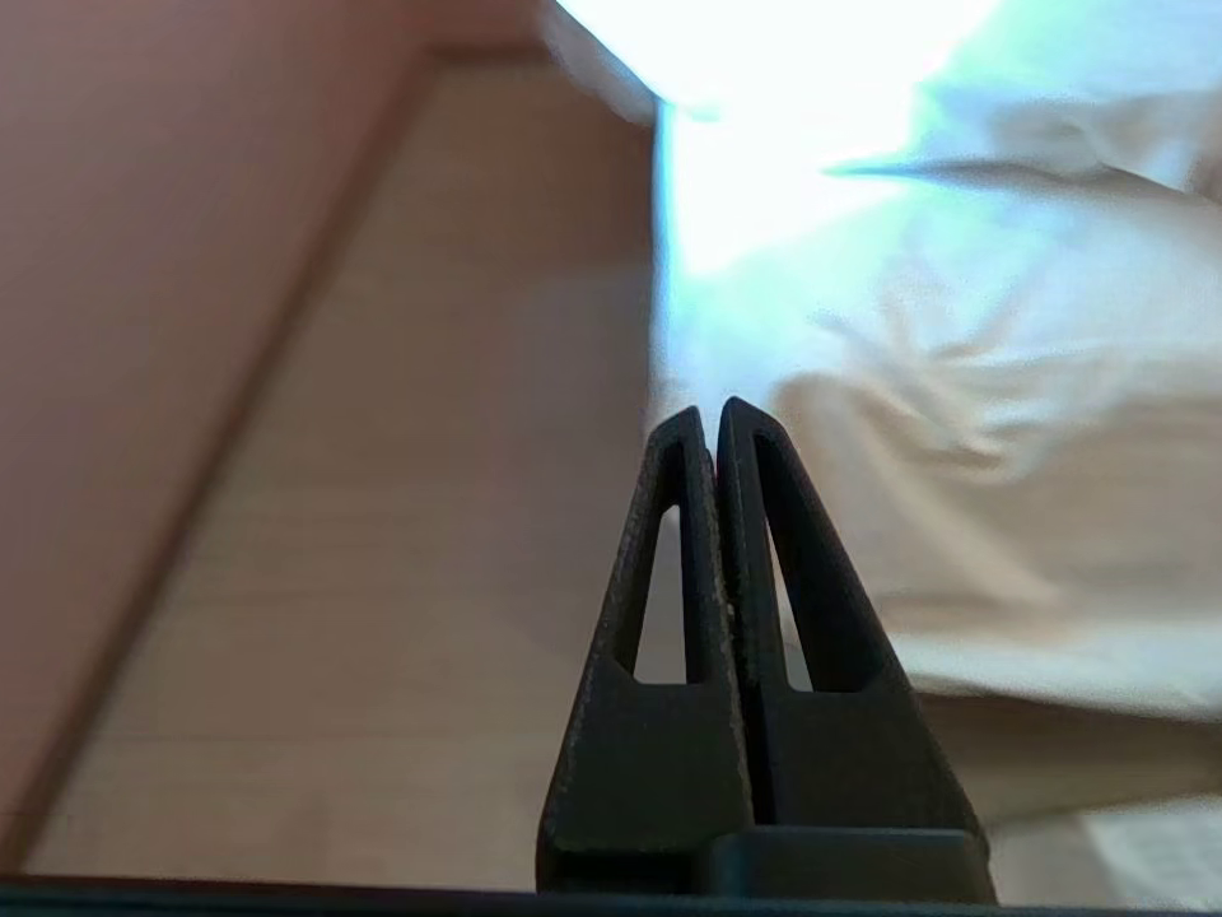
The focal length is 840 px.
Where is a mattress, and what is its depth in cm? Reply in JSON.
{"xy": [1115, 415], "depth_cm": 46.6}
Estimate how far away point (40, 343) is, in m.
0.883
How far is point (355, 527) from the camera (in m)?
1.120
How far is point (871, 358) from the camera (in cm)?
46.6
